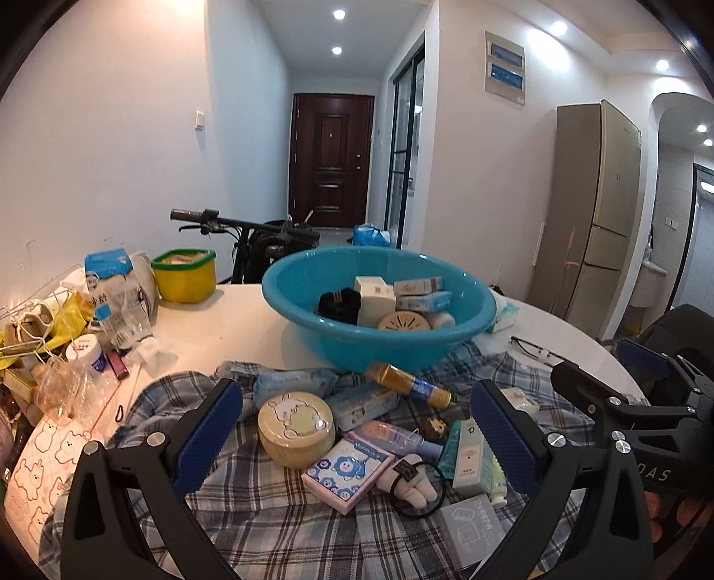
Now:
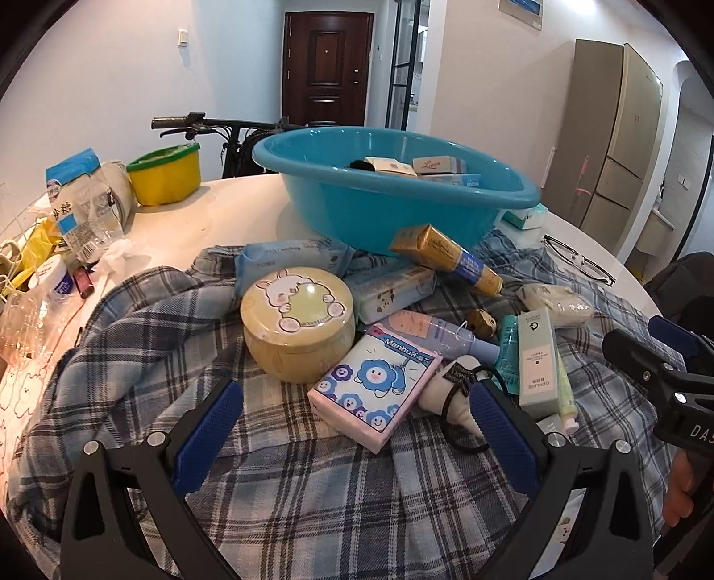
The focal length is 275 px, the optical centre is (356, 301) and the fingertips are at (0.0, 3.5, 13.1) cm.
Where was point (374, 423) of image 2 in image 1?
[342, 496]
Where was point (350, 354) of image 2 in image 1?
[330, 453]
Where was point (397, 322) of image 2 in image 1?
[367, 429]
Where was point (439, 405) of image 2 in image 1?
[388, 487]
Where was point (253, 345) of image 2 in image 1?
[266, 444]
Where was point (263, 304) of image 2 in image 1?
[273, 418]
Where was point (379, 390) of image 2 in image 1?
[347, 476]
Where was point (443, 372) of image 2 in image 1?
[393, 465]
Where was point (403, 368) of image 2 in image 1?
[365, 462]
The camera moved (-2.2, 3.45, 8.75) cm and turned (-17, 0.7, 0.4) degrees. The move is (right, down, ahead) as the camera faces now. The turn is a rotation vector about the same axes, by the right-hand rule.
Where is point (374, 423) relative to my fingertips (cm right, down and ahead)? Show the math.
Match in image 1: (342, 496)
Lens distortion: too large to triangulate
Depth by eye: about 13.1 cm
Right of the camera: about 1.0 cm
Down from the camera: about 6.3 cm
From the fingertips = (right, down, depth) - fingertips = (1.0, 6.3, 13.1) - (0.0, 3.5, 13.1) = (1.0, 2.8, 0.0) cm
Between the fingers? no
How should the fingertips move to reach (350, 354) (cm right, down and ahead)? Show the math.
Match in image 1: (330, 453)
Lens distortion: too large to triangulate
Depth by eye: about 16.3 cm
Right of the camera = (x - centre x) * depth / focal length = (350 - 356) * 16.3 / 275 = -0.4 cm
Down from the camera = (y - centre y) * depth / focal length = (354 - 301) * 16.3 / 275 = 3.1 cm
From the fingertips = (right, down, depth) - fingertips = (-0.4, 3.1, 16.3) - (0.0, 3.5, 13.1) = (-0.4, -0.4, 3.2) cm
Between the fingers? no
